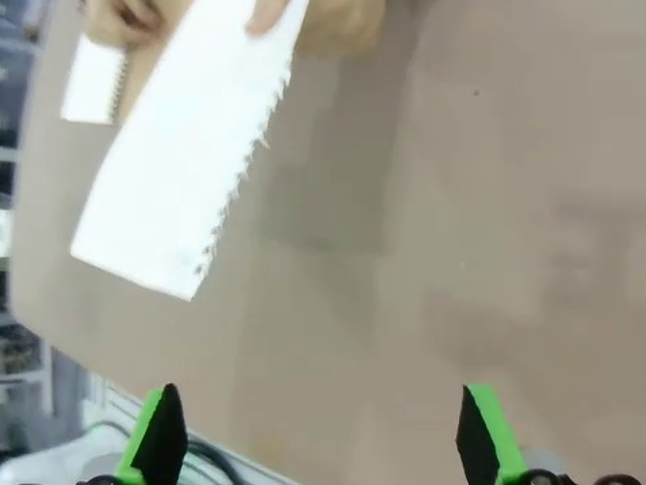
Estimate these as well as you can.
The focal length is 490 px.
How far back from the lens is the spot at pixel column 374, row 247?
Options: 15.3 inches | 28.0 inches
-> 15.3 inches
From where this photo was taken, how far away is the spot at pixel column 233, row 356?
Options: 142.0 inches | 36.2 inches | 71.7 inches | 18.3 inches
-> 18.3 inches
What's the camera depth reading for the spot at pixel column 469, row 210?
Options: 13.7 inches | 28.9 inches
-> 13.7 inches
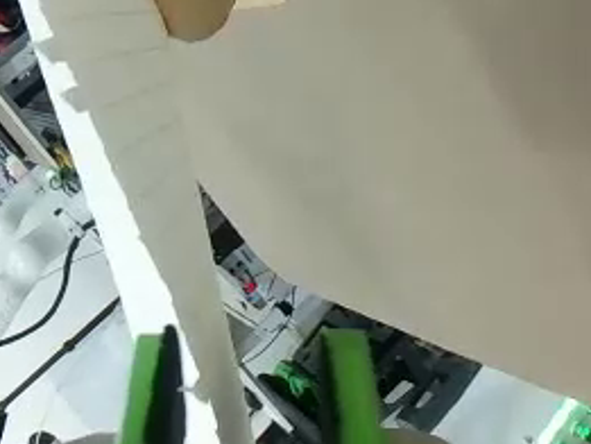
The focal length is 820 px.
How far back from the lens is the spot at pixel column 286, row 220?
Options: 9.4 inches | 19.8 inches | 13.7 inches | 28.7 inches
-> 28.7 inches
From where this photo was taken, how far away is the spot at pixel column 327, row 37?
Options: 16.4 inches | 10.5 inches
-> 16.4 inches
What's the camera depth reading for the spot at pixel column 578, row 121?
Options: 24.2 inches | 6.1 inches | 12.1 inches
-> 12.1 inches
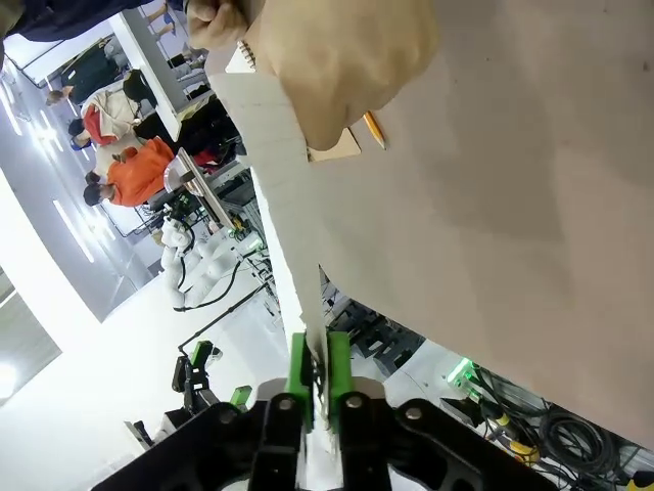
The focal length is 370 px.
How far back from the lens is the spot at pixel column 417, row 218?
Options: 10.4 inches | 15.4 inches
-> 15.4 inches
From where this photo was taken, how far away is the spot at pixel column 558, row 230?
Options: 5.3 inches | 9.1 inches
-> 9.1 inches
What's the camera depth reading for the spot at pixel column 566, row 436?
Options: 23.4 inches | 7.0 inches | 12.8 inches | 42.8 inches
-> 23.4 inches
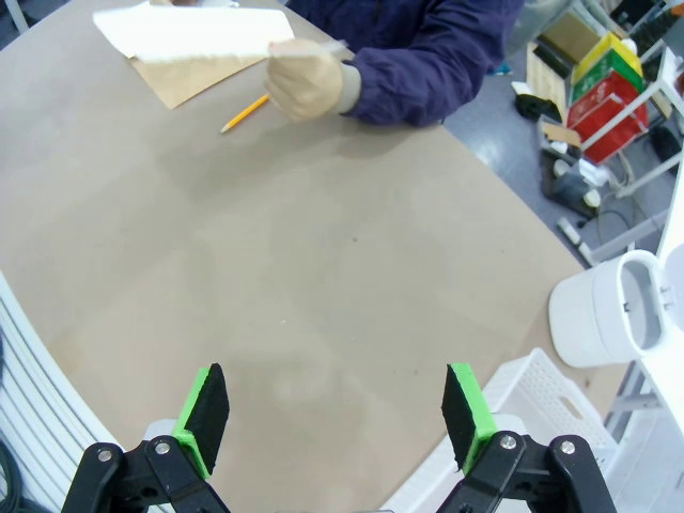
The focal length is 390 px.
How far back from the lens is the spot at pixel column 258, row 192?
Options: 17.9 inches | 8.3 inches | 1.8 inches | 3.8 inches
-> 17.9 inches
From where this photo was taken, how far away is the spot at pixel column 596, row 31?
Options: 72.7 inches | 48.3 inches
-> 72.7 inches
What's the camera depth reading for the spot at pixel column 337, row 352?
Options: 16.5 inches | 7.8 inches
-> 16.5 inches
